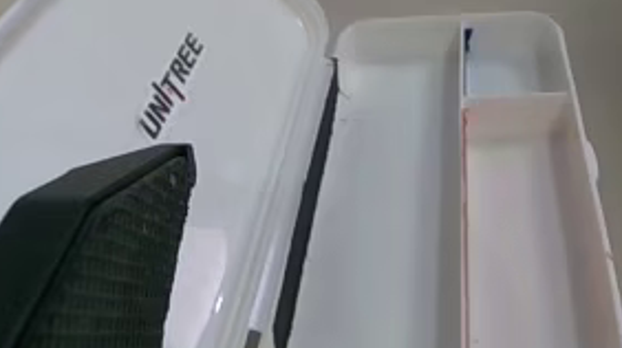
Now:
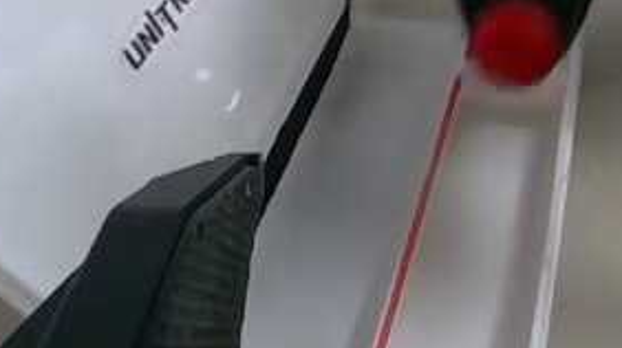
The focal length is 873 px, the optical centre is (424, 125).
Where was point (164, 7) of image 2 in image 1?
moved
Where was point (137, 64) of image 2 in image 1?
moved
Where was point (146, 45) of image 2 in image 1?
moved
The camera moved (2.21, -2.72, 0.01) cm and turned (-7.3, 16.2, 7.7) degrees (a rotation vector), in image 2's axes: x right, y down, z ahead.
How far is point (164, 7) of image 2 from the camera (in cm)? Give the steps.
Same point in image 1: it moved, so can't triangulate
Depth ~ 24.8 cm
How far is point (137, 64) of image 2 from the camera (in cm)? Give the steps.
Same point in image 1: it moved, so can't triangulate
Depth ~ 23.6 cm
